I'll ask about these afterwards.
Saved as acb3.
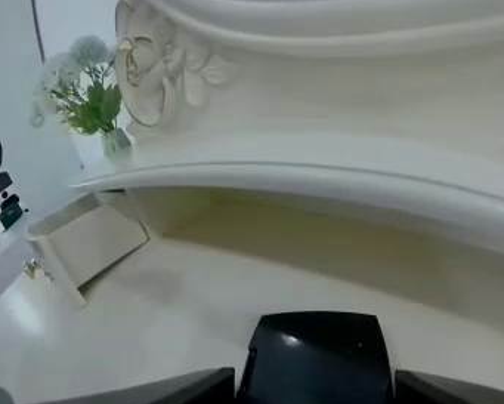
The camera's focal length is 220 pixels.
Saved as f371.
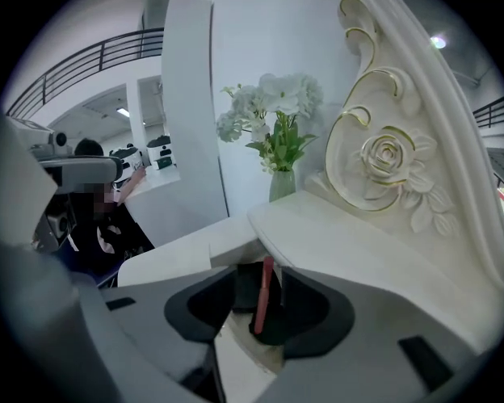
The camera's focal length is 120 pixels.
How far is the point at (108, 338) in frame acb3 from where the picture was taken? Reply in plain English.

The camera is 14.5 cm from the point at (108, 338) in frame acb3.

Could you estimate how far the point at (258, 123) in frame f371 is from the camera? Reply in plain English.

11.6 cm or so.

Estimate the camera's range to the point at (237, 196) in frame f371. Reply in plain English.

The camera is 66.7 cm from the point at (237, 196) in frame f371.

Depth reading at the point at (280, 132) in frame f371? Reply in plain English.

Its depth is about 16.1 cm.

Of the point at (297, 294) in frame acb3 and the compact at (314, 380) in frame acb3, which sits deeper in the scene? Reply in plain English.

It would be the point at (297, 294) in frame acb3.

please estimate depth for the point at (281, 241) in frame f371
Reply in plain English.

Somewhere near 13.1 cm.

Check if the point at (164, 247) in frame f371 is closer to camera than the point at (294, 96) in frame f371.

No

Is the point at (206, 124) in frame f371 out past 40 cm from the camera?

Yes

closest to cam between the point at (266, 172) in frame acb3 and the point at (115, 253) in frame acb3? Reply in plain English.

The point at (266, 172) in frame acb3 is nearer.

